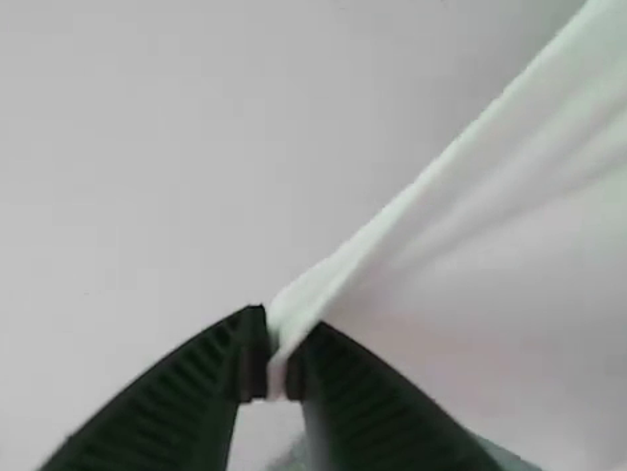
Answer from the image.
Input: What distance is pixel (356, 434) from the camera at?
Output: The distance between the lens and pixel (356, 434) is 9.3 centimetres.
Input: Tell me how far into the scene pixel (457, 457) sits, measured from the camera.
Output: The distance from the camera to pixel (457, 457) comes out to 8.7 centimetres.
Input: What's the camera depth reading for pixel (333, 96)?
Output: The range from the camera to pixel (333, 96) is 35.6 centimetres.
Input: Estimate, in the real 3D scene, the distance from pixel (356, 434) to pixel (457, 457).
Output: A straight line from pixel (356, 434) to pixel (457, 457) would be 1.5 centimetres long.
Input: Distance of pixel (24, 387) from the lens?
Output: The camera is separated from pixel (24, 387) by 37.4 centimetres.
